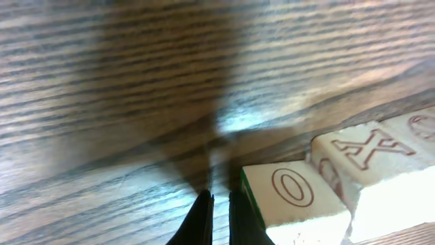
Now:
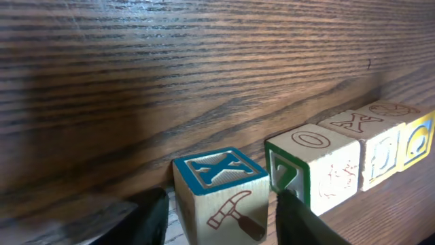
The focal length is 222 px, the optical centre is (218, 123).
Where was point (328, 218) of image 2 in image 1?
hidden
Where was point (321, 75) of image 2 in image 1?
[378, 59]
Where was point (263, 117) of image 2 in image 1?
[279, 119]
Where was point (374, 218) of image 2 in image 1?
out of view
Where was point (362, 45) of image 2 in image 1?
out of view
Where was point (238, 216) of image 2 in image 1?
out of view
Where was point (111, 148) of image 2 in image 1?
[101, 155]
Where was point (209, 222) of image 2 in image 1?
out of view
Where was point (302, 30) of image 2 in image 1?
out of view
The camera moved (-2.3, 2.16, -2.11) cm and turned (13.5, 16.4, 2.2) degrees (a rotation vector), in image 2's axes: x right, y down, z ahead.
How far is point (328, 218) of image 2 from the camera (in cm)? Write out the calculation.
Same point in image 1: hidden, so can't triangulate
Depth ≈ 15.8 cm
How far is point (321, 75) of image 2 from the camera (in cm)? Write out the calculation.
Same point in image 1: (378, 59)
Lens distortion: small
With the camera's turn undone = (378, 59) rotated by (-13.5, -16.4, -2.2) degrees = (291, 114)
Parallax in y = 114 - 75 = 39 px
Pixels from centre = 114 - 123 = -9 px
Depth = (focal length × move down - pixels from centre × move ahead) / parallax = (222 × 2.16 - (-9) × (-2.11)) / 39 = (479.52 - 18.99) / 39 = 460.53 / 39 = 11.8 cm
